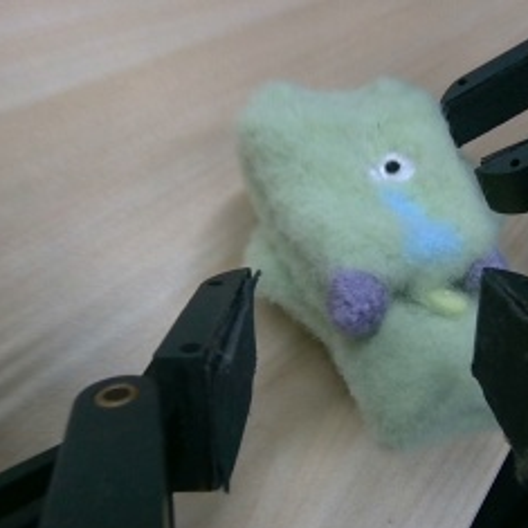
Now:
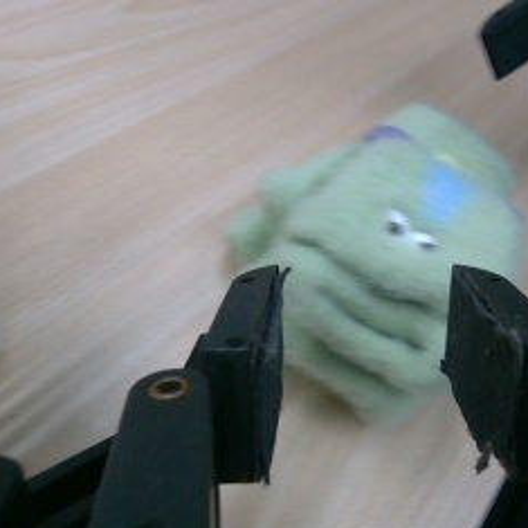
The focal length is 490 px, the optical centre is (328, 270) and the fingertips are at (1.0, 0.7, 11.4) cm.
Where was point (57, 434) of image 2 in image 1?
[45, 394]
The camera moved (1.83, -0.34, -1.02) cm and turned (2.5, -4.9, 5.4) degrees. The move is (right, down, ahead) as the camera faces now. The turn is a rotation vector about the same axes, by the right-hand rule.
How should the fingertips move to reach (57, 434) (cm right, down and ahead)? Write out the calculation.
In image 1: (45, 394)
Lens distortion: small
With the camera's turn undone = (45, 394) rotated by (-2.5, 4.9, -5.4) degrees = (108, 435)
Disparity in x = 108 − 57 = 51 px
Pixels from centre = 108 − 328 = -220 px
Depth = (focal length × move right − pixels from centre × move ahead) / disparity = (490 × 1.83 − (-220) × (-1.02)) / 51 = (896.7 − 224.4) / 51 = 672.3 / 51 = 13.2 cm
Right of the camera = (x − centre x) × depth / focal length = (57 − 328) × 13.2 / 490 = -7.3 cm
Down from the camera = (y − centre y) × depth / focal length = (434 − 270) × 13.2 / 490 = 4.4 cm
From the fingertips = (right, down, depth) − fingertips = (-7.3, 4.4, 13.2) − (1.0, 0.7, 11.4) = (-8.3, 3.7, 1.8) cm
Between the fingers? no
